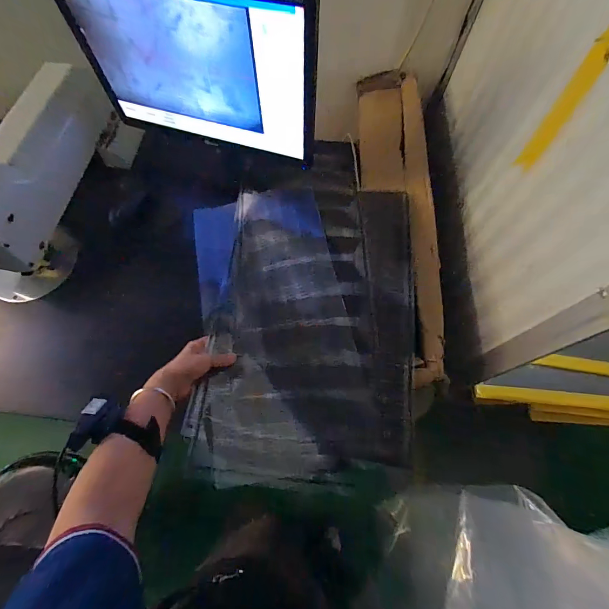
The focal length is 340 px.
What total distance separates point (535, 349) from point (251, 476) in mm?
451

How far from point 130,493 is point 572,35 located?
2.598 feet

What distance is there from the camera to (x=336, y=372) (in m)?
0.57

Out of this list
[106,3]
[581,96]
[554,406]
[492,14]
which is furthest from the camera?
[554,406]

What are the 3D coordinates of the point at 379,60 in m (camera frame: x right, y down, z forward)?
(0.175, -0.578, 0.805)

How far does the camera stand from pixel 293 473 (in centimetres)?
50.2

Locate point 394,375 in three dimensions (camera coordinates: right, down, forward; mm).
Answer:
(139, 112, 546)

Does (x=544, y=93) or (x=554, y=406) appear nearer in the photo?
(x=544, y=93)

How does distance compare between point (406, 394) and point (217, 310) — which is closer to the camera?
point (406, 394)

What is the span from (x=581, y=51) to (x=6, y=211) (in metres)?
0.87

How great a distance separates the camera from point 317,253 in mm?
647

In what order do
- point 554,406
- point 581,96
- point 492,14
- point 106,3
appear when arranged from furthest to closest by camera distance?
point 554,406 > point 492,14 > point 106,3 > point 581,96

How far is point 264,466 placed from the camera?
500 mm

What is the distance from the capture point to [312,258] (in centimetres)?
64.5

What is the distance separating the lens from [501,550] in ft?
1.54

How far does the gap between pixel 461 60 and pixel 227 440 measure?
0.95 metres

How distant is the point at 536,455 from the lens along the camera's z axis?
87.4 cm

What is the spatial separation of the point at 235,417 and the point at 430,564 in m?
0.49

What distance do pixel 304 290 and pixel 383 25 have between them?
0.64 m

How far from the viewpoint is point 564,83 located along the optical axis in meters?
0.48

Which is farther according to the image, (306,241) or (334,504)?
(306,241)

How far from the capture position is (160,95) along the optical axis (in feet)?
2.08

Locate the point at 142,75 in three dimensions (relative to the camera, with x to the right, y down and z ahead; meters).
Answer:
(-0.304, -0.426, 0.605)
